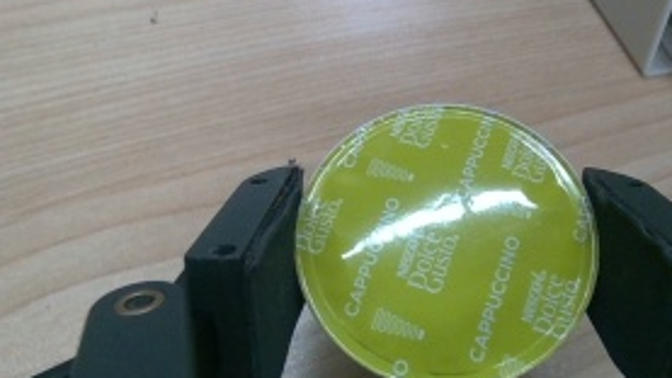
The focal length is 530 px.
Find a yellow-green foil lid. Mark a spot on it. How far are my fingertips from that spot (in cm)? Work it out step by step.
Where the fingertips would meet: pixel (431, 193), depth ≈ 10.8 cm
Yellow-green foil lid: pixel (447, 233), depth ≈ 8.6 cm
Ahead = object depth − fingertip depth = 8.6 − 10.8 = -2.2 cm
Right of the fingertips ≈ 0.2 cm
Down from the fingertips ≈ 0.8 cm
Total distance = √(ahead² + right² + down²) = √((-2.2)² + 0.2² + 0.8²) = 2.3 cm
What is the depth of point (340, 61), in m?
0.174
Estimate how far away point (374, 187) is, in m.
0.089
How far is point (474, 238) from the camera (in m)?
0.086
